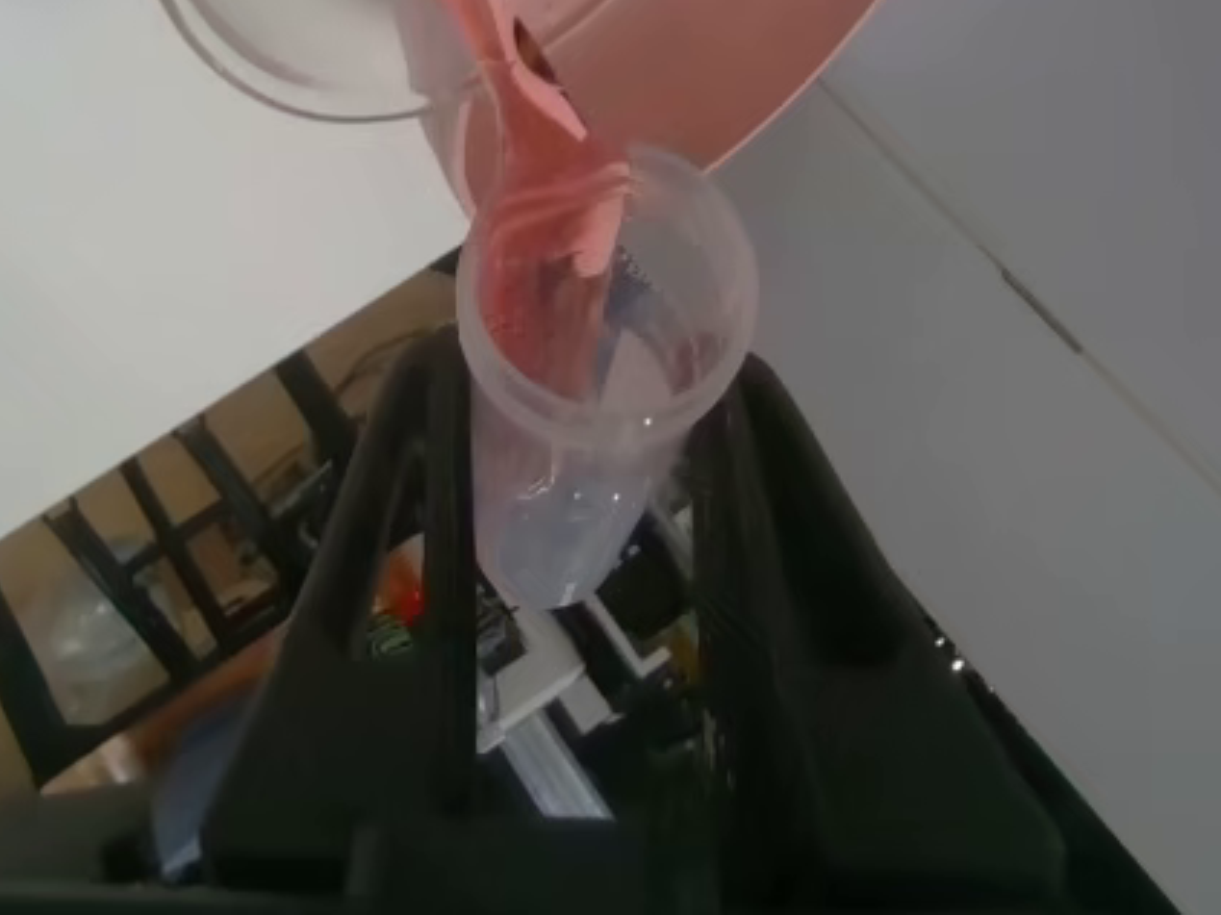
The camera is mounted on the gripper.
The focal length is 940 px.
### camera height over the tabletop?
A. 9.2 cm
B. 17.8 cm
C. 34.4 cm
B. 17.8 cm

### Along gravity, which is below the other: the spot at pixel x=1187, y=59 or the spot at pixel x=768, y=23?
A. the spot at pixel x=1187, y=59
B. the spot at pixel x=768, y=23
B. the spot at pixel x=768, y=23

